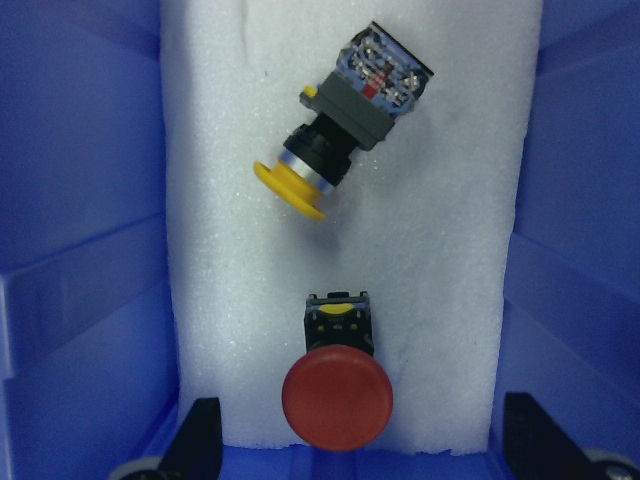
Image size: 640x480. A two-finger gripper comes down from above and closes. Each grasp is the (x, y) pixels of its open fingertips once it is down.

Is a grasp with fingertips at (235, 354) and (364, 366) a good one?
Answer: No

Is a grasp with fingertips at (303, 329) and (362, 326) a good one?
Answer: No

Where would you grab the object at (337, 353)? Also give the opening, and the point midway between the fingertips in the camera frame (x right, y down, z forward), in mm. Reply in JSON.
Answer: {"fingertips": [[260, 362], [412, 364]], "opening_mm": 61, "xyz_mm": [5, 49, 185]}

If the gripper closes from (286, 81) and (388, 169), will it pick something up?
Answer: Yes

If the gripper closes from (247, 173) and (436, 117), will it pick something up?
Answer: Yes

